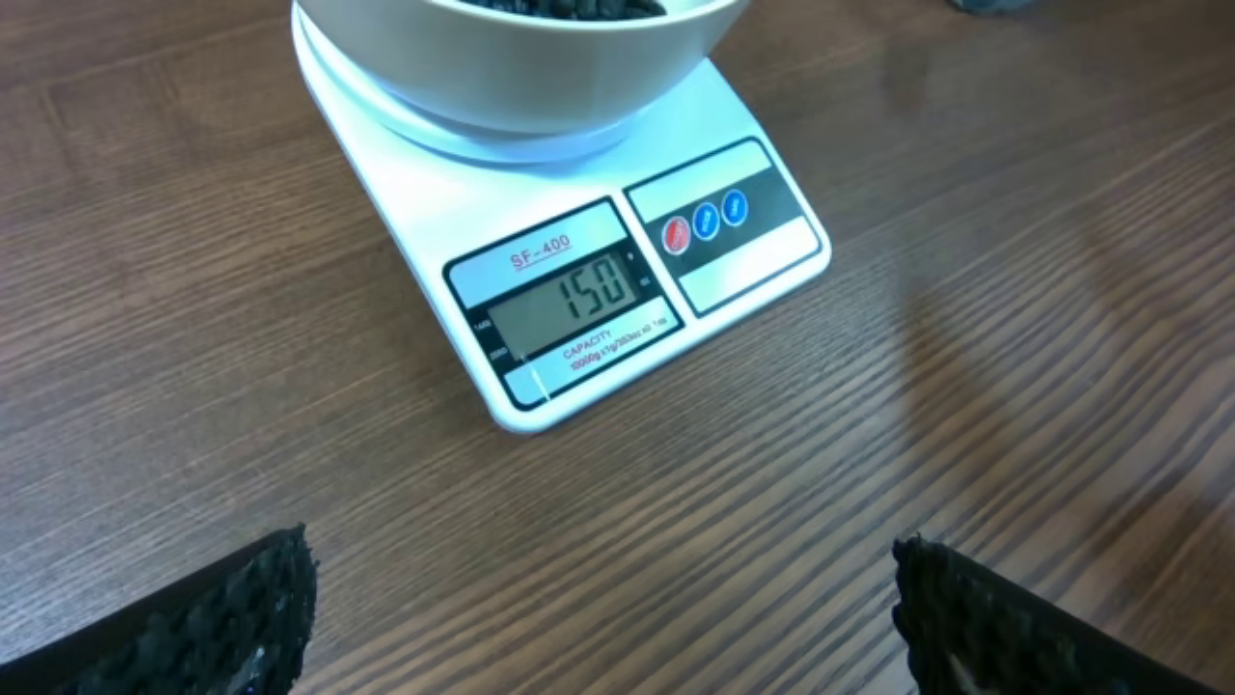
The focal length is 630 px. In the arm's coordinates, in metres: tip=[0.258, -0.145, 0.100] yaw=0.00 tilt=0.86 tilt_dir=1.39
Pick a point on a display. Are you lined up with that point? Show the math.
Display: pixel (585, 292)
Spot straight below the gripper: (541, 586)
Gap right in the picture ~ 0.008 m
Gap up in the picture ~ 0.096 m
Picture right, in the arm's axes = (cos(yaw), sin(yaw)) = (cos(0.00), sin(0.00)) = (1.000, 0.000)
Picture up, in the arm's axes = (-sin(yaw), cos(yaw)) = (0.000, 1.000)
Move = gap right * picture right + gap up * picture up = 0.008 * (1.000, 0.000) + 0.096 * (0.000, 1.000) = (0.008, 0.096) m
New position = tip + move = (0.258, -0.145) + (0.008, 0.096) = (0.266, -0.049) m
Length of the move = sqrt(0.008**2 + 0.096**2) = 0.096 m
Lined up (within 0.02 m)? 0.096 >= 0.02, so no
